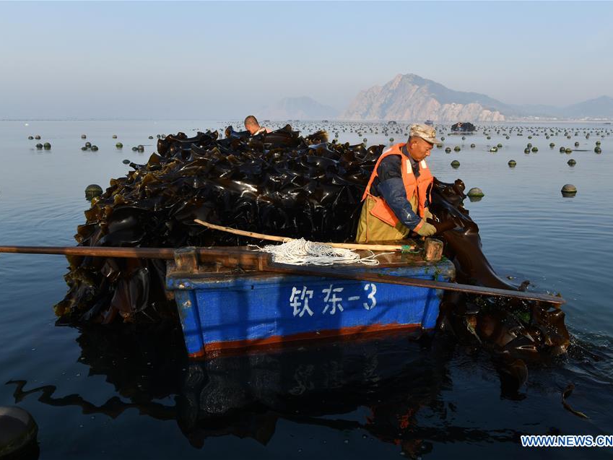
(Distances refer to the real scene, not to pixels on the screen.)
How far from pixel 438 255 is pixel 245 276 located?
2382mm

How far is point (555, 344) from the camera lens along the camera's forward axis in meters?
5.34

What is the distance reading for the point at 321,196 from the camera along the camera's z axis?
683 cm

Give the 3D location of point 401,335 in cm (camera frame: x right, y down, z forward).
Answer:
(128, 142, 560)

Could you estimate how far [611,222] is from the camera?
1216 centimetres

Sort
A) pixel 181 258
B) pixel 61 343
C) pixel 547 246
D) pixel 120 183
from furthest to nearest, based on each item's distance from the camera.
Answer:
pixel 547 246
pixel 120 183
pixel 61 343
pixel 181 258

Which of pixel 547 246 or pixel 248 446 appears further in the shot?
pixel 547 246

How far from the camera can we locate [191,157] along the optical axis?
7.65 meters

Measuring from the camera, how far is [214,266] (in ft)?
16.1

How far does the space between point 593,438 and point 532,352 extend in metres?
1.38

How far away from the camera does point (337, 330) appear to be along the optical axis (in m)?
5.33

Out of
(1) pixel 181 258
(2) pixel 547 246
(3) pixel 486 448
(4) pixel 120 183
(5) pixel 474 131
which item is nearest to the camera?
(3) pixel 486 448

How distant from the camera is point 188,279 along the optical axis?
4.50 m

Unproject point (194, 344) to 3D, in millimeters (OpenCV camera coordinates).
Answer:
(-1329, 1354, 4961)

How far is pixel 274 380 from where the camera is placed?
4.89 metres

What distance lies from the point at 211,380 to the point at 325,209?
3216 mm

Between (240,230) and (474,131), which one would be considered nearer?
(240,230)

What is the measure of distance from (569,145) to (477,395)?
48629mm

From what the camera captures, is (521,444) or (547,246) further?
(547,246)

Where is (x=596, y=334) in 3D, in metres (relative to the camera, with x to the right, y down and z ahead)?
(4.11, 1.49, 5.88)

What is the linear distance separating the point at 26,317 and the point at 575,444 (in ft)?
24.7

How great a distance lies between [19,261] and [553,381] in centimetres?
997

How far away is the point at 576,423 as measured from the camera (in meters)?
4.18
